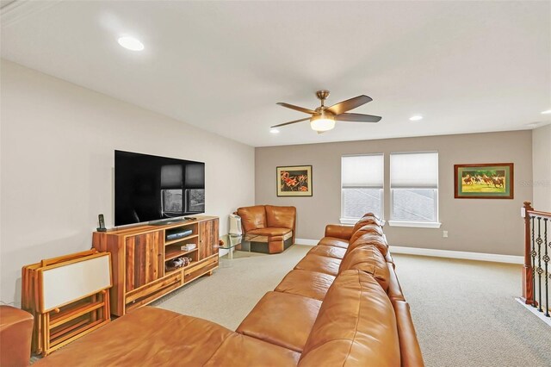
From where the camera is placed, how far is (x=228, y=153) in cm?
506

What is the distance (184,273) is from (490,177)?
5686 mm

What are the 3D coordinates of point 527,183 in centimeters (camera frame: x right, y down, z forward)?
(461, 1, 419)

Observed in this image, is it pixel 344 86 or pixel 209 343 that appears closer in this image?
pixel 209 343

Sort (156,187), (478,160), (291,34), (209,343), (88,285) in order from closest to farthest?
(209,343) → (291,34) → (88,285) → (156,187) → (478,160)

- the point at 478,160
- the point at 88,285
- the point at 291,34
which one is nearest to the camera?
the point at 291,34

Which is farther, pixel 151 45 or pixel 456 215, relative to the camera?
pixel 456 215

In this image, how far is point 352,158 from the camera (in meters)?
5.39

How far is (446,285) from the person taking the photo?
3.29 m

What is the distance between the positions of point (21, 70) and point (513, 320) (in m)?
5.38

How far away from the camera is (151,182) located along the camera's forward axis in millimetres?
3002

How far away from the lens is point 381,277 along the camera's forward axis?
1.39 m

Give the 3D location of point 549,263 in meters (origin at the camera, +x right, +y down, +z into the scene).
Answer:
(4.70, 1.37, 3.93)

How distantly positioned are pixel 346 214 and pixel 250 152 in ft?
9.39

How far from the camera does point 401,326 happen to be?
100 centimetres

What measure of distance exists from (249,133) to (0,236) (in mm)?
3512

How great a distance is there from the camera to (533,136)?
412cm

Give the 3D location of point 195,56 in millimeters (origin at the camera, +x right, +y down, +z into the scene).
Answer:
(-652, -1039, 1875)

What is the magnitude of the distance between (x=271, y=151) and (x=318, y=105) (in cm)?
319

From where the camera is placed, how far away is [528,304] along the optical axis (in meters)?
2.71

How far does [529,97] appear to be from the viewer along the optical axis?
105 inches

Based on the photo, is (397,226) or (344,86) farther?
(397,226)

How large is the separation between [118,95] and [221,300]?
277cm
